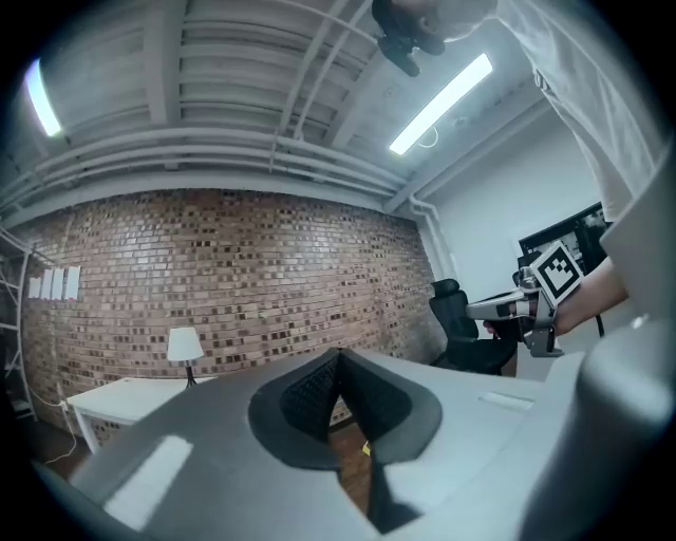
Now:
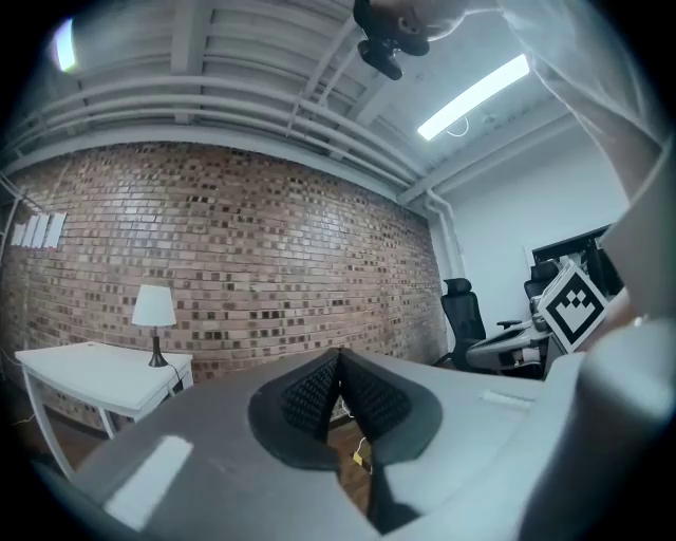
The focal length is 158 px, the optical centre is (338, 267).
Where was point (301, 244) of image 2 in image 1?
[297, 270]
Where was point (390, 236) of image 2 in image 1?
[379, 246]
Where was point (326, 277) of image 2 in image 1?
[323, 295]
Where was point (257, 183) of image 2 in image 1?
[250, 220]
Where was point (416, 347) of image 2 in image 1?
[415, 346]
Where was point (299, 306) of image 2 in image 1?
[302, 325]
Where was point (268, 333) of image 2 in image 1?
[279, 351]
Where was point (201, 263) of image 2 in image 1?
[214, 300]
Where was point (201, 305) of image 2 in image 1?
[219, 335]
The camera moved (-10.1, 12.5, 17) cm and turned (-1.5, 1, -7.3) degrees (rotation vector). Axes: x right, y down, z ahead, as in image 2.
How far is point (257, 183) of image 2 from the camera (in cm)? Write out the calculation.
In image 1: (250, 220)
Lens distortion: too large to triangulate
Depth by eye ≈ 112.3 cm
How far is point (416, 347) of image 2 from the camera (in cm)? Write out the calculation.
In image 1: (415, 346)
Lens distortion: too large to triangulate
Depth by eye ≈ 165.9 cm
